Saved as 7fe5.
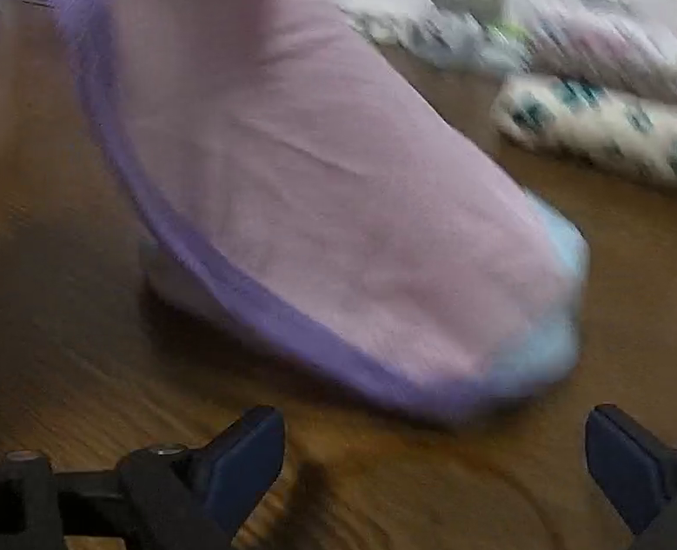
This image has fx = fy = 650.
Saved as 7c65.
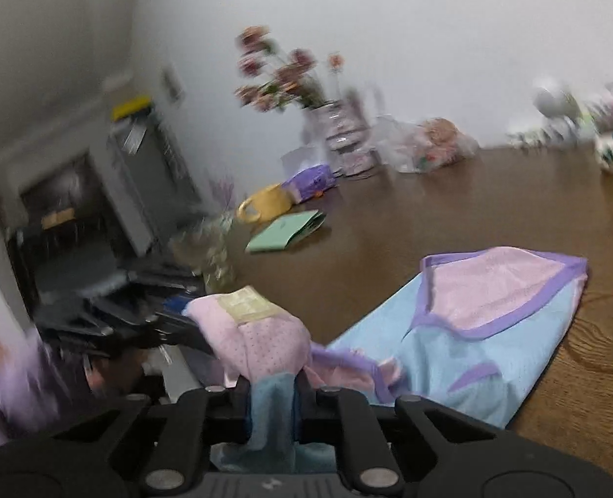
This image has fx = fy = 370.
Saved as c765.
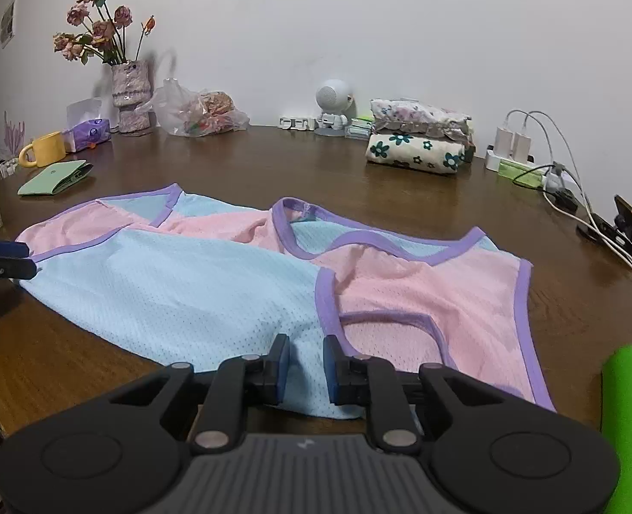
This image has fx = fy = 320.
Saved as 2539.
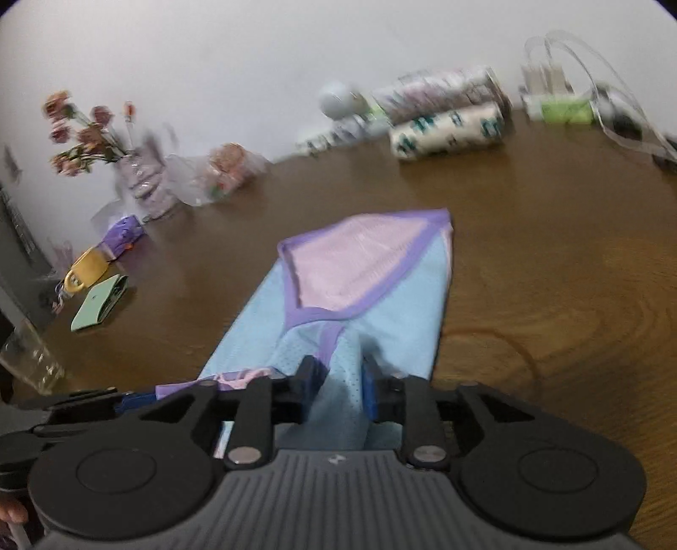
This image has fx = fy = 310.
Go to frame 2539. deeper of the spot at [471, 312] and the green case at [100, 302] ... green case at [100, 302]
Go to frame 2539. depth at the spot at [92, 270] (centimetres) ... 66.2
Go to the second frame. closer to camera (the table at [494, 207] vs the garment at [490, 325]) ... garment
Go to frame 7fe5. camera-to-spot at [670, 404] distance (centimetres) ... 21.8
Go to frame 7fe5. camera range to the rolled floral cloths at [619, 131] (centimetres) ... 38.6
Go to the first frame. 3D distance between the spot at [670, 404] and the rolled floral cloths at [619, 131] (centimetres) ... 22.8
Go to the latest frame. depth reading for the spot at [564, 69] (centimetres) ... 37.7
